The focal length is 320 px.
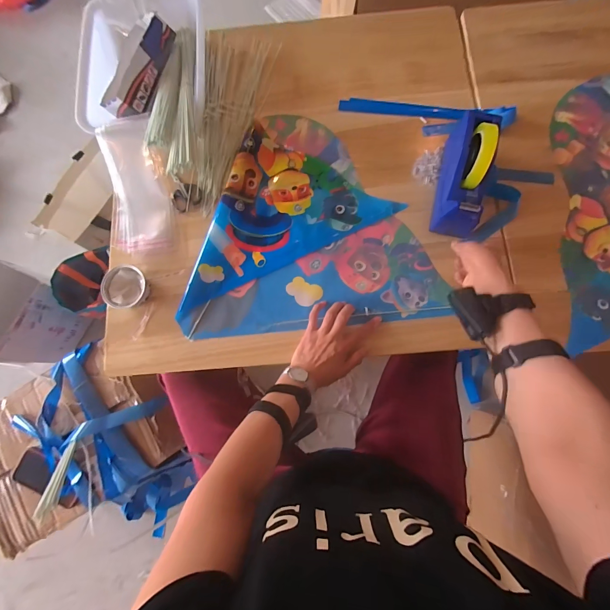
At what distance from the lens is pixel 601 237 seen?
0.645m

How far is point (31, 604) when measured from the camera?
40.31 inches

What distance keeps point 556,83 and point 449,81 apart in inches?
9.14

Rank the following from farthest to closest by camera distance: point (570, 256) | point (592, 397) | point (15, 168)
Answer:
point (15, 168), point (570, 256), point (592, 397)

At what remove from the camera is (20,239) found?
1375mm

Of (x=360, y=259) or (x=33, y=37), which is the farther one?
(x=33, y=37)

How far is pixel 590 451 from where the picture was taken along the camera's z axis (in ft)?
0.965

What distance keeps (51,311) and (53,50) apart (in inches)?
48.78

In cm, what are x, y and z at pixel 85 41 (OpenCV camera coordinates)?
(-45.9, -55.2, 67.6)

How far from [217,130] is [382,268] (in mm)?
459

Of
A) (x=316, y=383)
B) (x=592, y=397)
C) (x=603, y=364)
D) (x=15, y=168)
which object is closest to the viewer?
(x=592, y=397)

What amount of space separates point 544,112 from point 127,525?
1.600m

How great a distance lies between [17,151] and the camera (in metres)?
1.377

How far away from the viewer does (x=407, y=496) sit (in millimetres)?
358

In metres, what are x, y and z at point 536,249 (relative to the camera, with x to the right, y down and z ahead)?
(0.444, -0.106, 0.620)

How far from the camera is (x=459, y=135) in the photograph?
1.972 feet

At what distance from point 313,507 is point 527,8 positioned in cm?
112.7

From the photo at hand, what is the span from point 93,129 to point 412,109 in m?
0.661

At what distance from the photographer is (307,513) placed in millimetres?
317

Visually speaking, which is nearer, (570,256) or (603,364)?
(570,256)

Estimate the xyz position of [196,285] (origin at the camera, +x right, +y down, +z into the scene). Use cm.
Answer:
(-21.1, -3.9, 63.0)

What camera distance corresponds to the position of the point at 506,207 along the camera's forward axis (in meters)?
0.634
